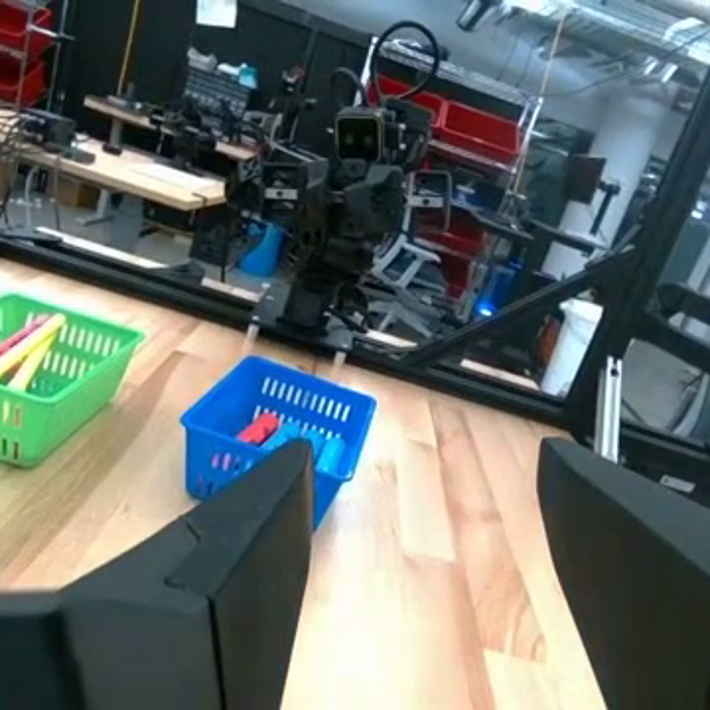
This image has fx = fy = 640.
State whether the green basket located at (2, 423) appears left or right of the gripper.

left

Say whether the arm needs to shift left or right to align with the blue basket located at (261, 387).

left

How far must the end effector move forward until its tips are level with the blue basket located at (261, 387)? No need to be exact.

around 40 centimeters

